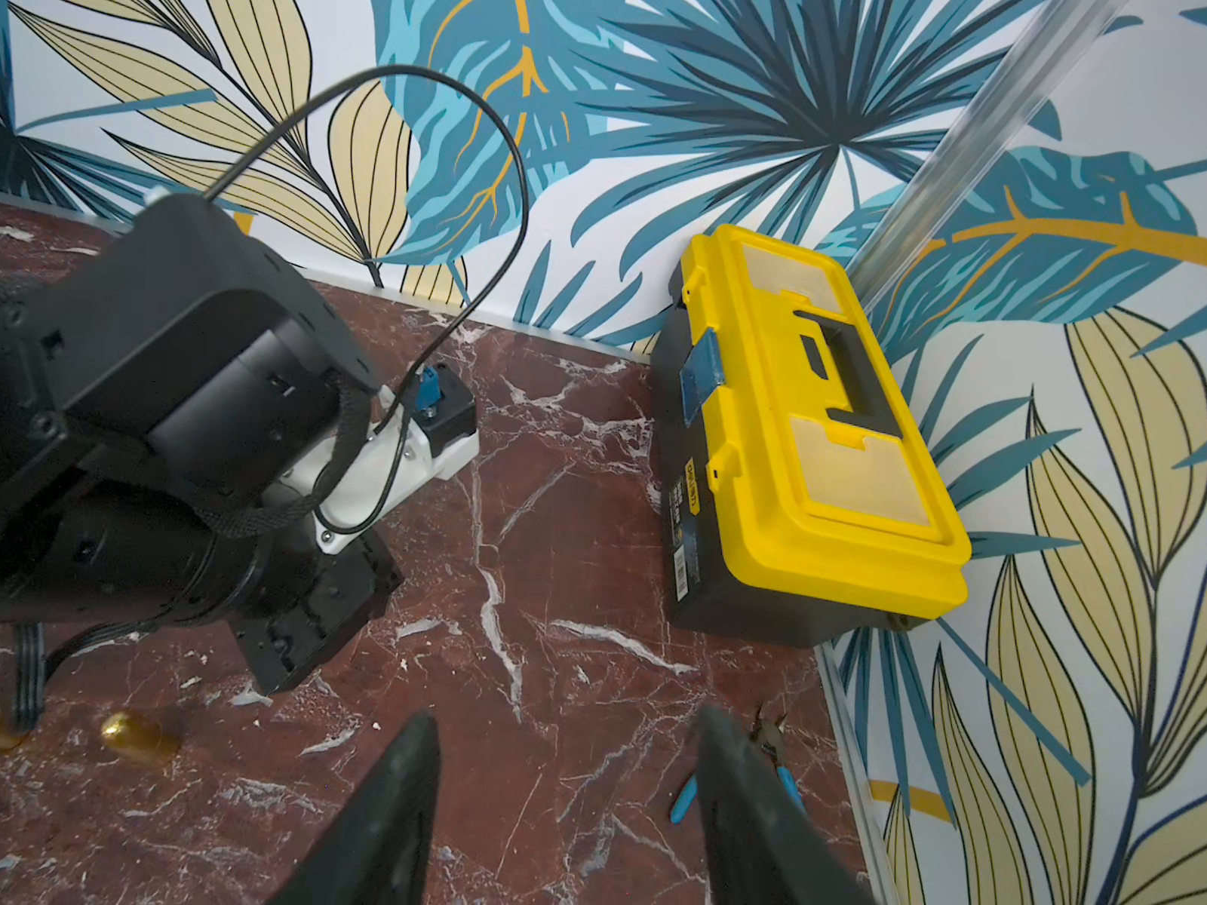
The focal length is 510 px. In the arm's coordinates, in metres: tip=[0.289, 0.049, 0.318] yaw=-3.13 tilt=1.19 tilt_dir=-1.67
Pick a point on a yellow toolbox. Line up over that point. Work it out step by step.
Yellow toolbox: pixel (816, 541)
Going straight down, the gripper lands at: (439, 863)
Error right in the picture ≈ 0.196 m
Error up in the picture ≈ 0.144 m
Picture right, in the arm's axes = (cos(yaw), sin(yaw)) = (cos(-3.13), sin(-3.13)) = (-1.000, -0.012)
Picture up, in the arm's axes = (-sin(yaw), cos(yaw)) = (0.012, -1.000)
Move = error right × picture right + error up × picture up = 0.196 × (-1.000, -0.012) + 0.144 × (0.012, -1.000) = (-0.194, -0.146) m
Goal = tip + move = (0.289, 0.049) + (-0.194, -0.146) = (0.095, -0.097) m
Distance to move = √((-0.194)² + (-0.146)²) = 0.243 m
Already lined up (within 0.02 m)? 0.243 ≥ 0.02, so no
